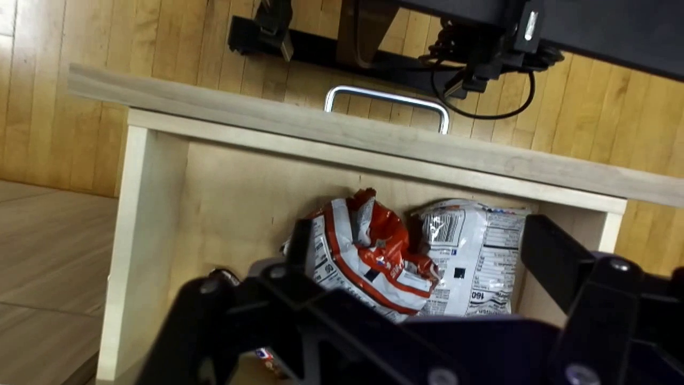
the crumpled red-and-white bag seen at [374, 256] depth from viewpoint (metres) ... 0.315
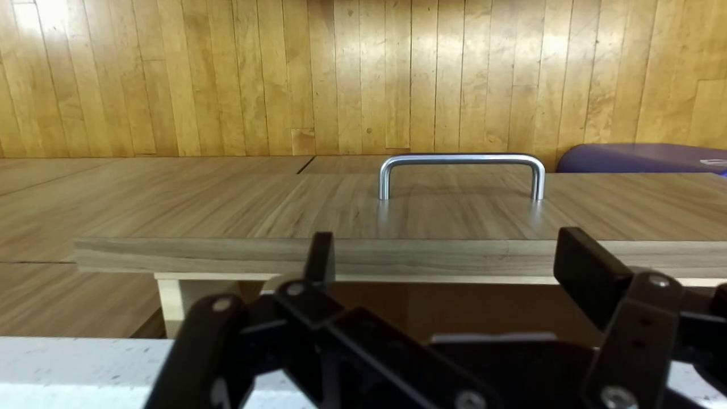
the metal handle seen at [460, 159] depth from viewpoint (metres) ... 0.276
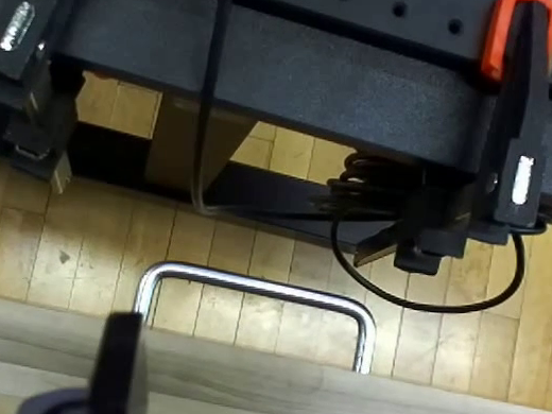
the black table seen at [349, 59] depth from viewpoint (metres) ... 0.347
